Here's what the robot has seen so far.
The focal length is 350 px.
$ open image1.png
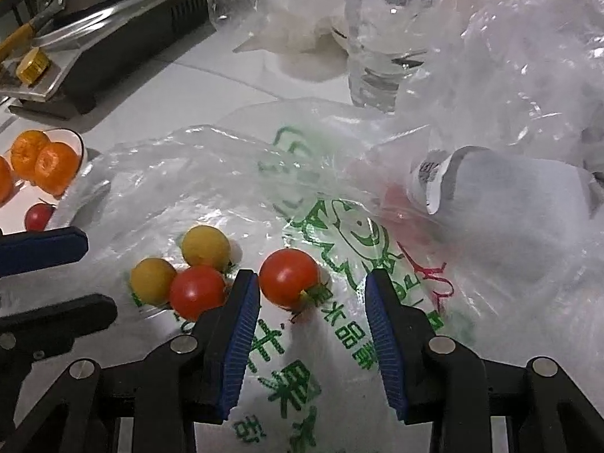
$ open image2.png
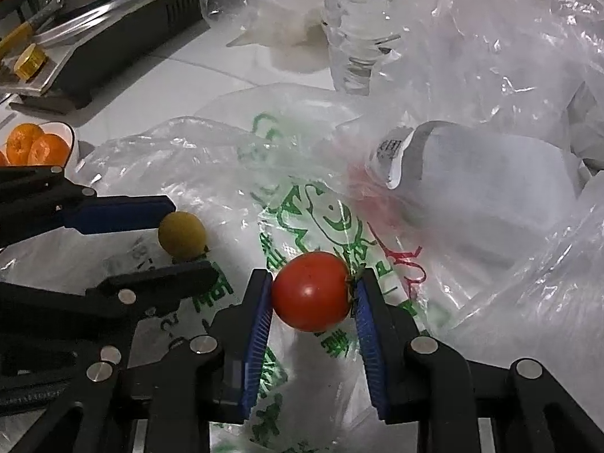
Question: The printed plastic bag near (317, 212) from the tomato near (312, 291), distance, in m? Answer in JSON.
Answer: {"value_m": 0.067}

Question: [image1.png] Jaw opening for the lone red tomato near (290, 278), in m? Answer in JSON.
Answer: {"value_m": 0.027}

